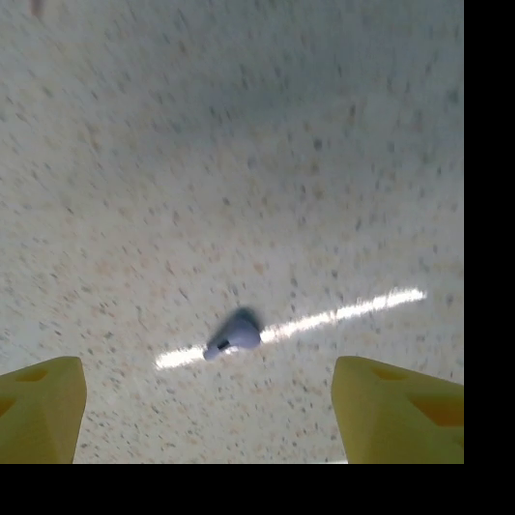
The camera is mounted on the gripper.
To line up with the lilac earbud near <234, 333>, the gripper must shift right.
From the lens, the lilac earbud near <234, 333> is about eighteen centimetres away.
